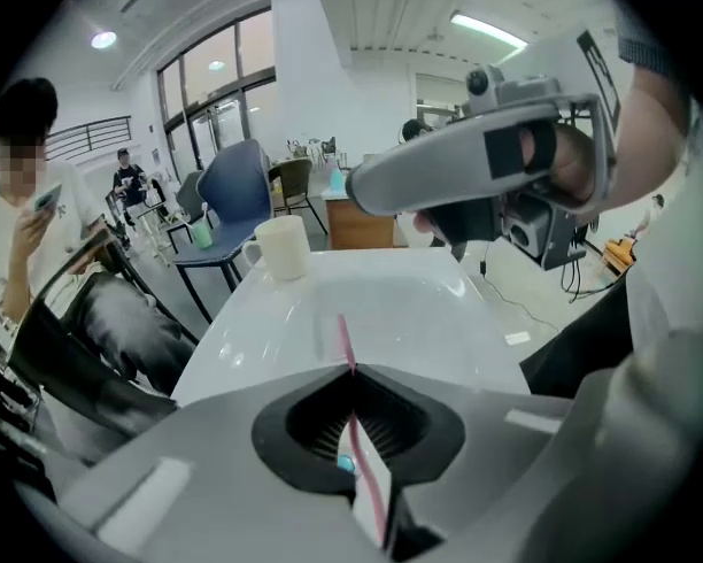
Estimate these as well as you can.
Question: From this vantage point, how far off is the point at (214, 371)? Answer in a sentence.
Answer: In camera coordinates, the point at (214, 371) has a depth of 0.171 m.

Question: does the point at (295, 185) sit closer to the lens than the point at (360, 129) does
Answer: Yep

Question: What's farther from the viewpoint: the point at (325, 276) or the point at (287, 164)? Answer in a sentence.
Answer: Of the point at (325, 276) and the point at (287, 164), the camera is farther from the point at (287, 164).

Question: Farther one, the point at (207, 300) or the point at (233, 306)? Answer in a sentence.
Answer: Of the point at (207, 300) and the point at (233, 306), the more remote from the camera is the point at (207, 300).

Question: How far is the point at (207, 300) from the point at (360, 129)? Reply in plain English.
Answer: Straight-line distance, the point at (207, 300) to the point at (360, 129): 3.531 m.

